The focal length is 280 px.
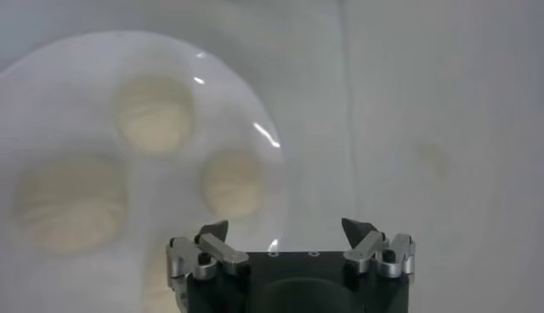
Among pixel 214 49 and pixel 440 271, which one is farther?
pixel 440 271

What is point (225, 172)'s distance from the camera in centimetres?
35.8

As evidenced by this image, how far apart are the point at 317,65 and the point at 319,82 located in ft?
0.114

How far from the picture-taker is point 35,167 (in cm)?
23.2

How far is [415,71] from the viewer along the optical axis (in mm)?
463

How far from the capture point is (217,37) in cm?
38.6

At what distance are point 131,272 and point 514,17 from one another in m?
0.605

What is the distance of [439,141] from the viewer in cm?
43.3

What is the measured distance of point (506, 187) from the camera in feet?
1.311

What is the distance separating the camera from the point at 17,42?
0.240 meters

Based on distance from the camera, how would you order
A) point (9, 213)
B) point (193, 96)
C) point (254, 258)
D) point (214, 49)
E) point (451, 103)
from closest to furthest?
point (254, 258) → point (9, 213) → point (193, 96) → point (214, 49) → point (451, 103)

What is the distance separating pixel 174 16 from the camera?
0.345m

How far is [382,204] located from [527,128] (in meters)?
0.233

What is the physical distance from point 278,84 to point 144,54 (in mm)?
219

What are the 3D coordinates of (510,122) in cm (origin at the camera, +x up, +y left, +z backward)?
(5.5, -34.1, -40.5)

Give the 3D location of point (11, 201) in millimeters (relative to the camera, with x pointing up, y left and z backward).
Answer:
(-32, 207, -220)

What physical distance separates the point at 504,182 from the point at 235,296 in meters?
0.439

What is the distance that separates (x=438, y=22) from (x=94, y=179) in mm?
520

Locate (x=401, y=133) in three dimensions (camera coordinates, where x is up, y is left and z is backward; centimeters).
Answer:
(4.5, -21.4, -47.5)

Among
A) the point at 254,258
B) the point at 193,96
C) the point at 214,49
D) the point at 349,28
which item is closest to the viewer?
the point at 254,258

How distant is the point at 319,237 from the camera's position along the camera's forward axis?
1.570ft

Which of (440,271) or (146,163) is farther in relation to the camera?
(440,271)

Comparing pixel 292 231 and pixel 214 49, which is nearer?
pixel 214 49
